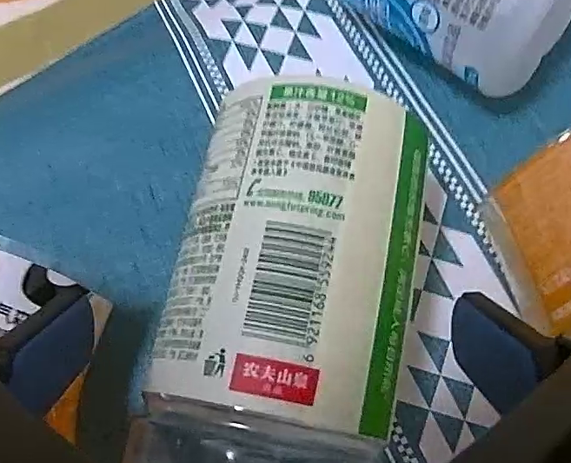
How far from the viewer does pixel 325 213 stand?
0.14m

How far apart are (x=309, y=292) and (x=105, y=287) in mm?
95

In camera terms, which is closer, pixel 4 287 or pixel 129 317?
pixel 4 287

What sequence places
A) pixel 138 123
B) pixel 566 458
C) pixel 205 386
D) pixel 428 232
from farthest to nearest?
pixel 138 123 → pixel 428 232 → pixel 205 386 → pixel 566 458

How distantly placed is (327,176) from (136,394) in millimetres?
96

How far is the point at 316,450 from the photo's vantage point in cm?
13.3

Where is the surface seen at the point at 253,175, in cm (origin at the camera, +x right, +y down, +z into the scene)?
(-0.7, -1.3, 15.1)

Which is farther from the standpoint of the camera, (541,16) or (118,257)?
(118,257)

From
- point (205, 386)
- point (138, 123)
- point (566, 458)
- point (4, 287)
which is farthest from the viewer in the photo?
point (138, 123)

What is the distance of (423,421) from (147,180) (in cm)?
12.1

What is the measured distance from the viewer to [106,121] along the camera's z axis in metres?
0.23

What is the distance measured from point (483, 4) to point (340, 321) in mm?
102

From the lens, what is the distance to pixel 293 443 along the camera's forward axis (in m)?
0.13

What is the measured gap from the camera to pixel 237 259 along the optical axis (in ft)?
0.47

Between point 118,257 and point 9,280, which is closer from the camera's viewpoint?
point 9,280

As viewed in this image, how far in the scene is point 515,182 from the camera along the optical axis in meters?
0.15

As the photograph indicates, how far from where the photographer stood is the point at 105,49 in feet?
0.85

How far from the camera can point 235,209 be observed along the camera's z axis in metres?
0.15

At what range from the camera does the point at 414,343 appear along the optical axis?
191 mm

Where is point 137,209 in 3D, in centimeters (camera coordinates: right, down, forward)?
(-5.0, -0.7, 21.8)

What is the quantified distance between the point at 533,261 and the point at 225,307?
7.5cm

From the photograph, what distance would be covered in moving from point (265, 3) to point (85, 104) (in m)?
0.08

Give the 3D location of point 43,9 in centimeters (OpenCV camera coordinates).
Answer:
(-20.8, -18.7, 50.7)
